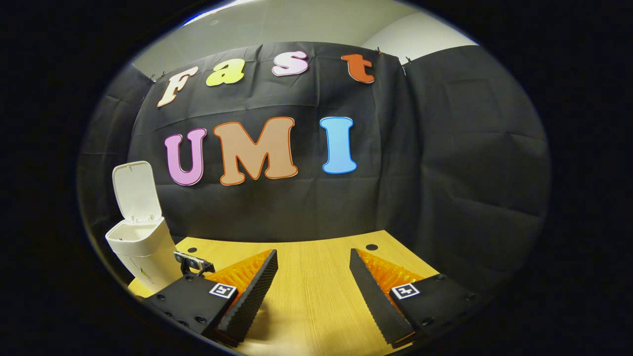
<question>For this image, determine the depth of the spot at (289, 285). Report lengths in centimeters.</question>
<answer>Maybe 45.5 centimeters.</answer>
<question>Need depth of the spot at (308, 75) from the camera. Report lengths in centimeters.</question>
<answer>Estimated at 61.8 centimeters.</answer>
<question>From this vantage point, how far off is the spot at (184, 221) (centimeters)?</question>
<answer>Roughly 66.0 centimeters.</answer>
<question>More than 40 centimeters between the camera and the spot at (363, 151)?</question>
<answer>Yes.</answer>
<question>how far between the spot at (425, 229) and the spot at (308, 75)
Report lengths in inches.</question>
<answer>Around 46.6 inches.</answer>
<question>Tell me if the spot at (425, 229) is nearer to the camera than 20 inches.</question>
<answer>No.</answer>
